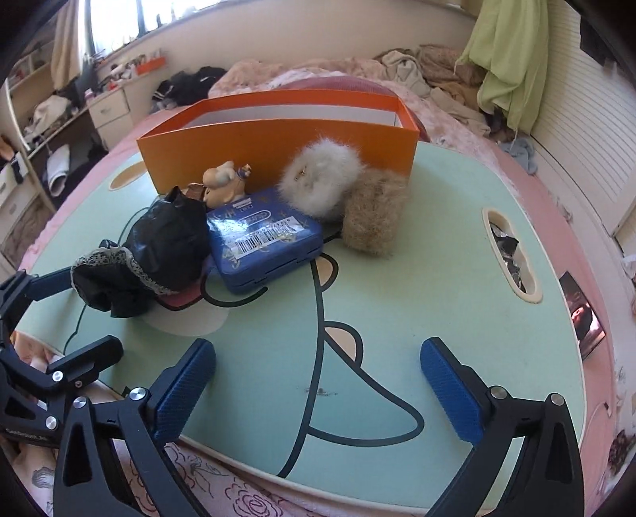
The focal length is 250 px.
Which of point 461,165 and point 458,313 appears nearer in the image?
point 458,313

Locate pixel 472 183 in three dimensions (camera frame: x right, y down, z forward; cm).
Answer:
(17.1, -9.7, 22.0)

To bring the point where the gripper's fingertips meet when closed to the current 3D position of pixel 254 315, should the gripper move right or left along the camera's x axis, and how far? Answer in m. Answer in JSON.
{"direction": "left", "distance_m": 0.034}

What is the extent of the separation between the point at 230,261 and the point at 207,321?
0.118 ft

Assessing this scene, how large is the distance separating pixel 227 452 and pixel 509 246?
247 mm

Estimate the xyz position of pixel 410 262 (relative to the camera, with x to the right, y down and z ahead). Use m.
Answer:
(0.059, -0.005, 0.148)

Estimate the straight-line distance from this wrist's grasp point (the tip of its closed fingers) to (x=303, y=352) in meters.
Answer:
0.018

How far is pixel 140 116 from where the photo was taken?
88.8 centimetres

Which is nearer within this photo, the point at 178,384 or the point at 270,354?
the point at 178,384

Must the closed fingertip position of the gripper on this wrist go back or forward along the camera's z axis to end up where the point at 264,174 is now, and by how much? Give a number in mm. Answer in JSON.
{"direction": "forward", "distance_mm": 34}

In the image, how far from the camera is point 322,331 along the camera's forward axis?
0.121m

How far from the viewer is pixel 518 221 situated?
0.185 metres

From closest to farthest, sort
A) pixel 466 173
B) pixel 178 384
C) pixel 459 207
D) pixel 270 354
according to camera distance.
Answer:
pixel 178 384 < pixel 270 354 < pixel 459 207 < pixel 466 173

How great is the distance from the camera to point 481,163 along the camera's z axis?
0.847 feet

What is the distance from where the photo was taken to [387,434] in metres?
0.089

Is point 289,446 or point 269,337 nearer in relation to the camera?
point 289,446

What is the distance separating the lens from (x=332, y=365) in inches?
4.31

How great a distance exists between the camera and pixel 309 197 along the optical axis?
0.140 meters

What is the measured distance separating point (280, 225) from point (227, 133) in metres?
0.079

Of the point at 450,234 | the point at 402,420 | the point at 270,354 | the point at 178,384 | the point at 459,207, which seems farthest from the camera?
the point at 459,207

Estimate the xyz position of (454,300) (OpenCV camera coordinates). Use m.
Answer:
(0.083, 0.018, 0.131)

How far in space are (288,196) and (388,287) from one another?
3.24 inches

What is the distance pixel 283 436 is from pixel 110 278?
11.6 cm

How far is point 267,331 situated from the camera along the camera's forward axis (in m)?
0.120

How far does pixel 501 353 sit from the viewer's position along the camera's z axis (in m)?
0.108

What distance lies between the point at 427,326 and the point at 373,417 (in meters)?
0.057

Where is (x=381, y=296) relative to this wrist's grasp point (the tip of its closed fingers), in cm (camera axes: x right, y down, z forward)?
(3.4, -2.2, 0.4)
